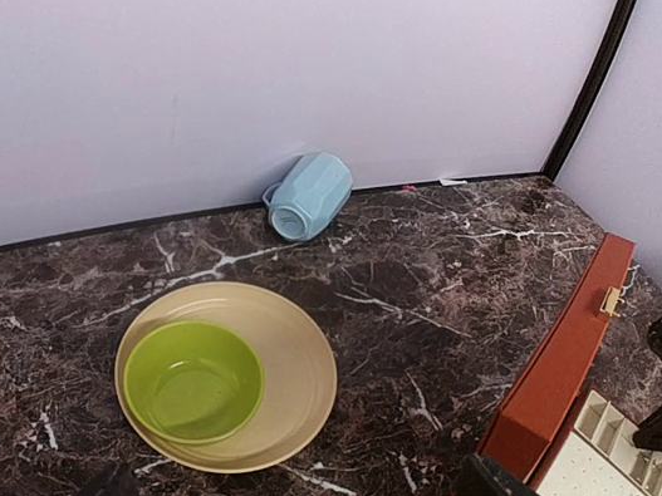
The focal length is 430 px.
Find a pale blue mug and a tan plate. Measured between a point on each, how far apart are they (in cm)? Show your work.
Pale blue mug: at (305, 201), depth ~ 49.7 cm
Tan plate: at (292, 345), depth ~ 41.6 cm
Offset across the image ~ 15.2 cm
Depth offset = 49.7 - 41.6 = 8.1 cm
Straight-line distance = sqrt(offset across the image**2 + depth offset**2) = sqrt(15.2**2 + 8.1**2) = 17.2 cm
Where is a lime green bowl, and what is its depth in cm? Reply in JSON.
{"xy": [194, 376], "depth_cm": 36.6}
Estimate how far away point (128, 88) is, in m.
0.42
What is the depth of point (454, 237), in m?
0.61
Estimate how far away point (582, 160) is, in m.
0.81
